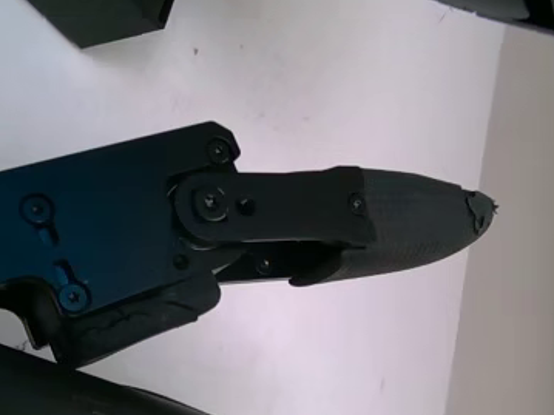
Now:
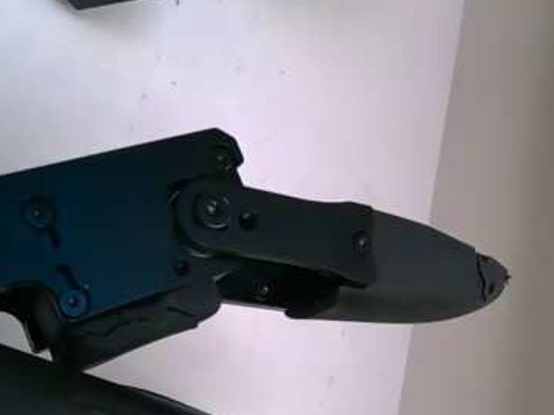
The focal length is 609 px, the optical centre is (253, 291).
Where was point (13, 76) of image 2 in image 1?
[18, 115]
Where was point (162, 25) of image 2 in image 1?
[174, 64]
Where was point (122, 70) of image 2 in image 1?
[132, 108]
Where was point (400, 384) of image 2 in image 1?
out of view
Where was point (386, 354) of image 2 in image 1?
[421, 394]
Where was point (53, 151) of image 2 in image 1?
hidden
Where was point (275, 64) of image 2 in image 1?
[294, 100]
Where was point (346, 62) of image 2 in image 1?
[370, 98]
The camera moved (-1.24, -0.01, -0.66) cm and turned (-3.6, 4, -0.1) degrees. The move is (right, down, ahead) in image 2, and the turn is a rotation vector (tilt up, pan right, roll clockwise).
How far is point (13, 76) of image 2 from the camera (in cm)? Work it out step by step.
Same point in image 1: (18, 115)
Lens distortion: small
With the camera's turn undone = (18, 115) rotated by (3.6, -4, 0.1) degrees = (-38, 66)
Disparity in x = -38 - 13 = -51 px
Pixels from centre = -38 - 253 = -291 px
Depth = (focal length * move right - pixels from centre * move ahead) / disparity = (609 * (-1.24) - (-291) * (-0.66)) / (-51) = (-755.16 - 192.06) / (-51) = -947.22 / (-51) = 18.6 cm
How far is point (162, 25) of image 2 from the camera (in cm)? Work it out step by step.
Same point in image 1: (174, 64)
Lens distortion: small
With the camera's turn undone = (174, 64) rotated by (3.6, -4, 0.1) degrees = (128, 16)
Disparity in x = 128 - 162 = -34 px
Pixels from centre = 128 - 253 = -125 px
Depth = (focal length * move right - pixels from centre * move ahead) / disparity = (609 * (-1.24) - (-125) * (-0.66)) / (-34) = (-755.16 - 82.5) / (-34) = -837.66 / (-34) = 24.6 cm
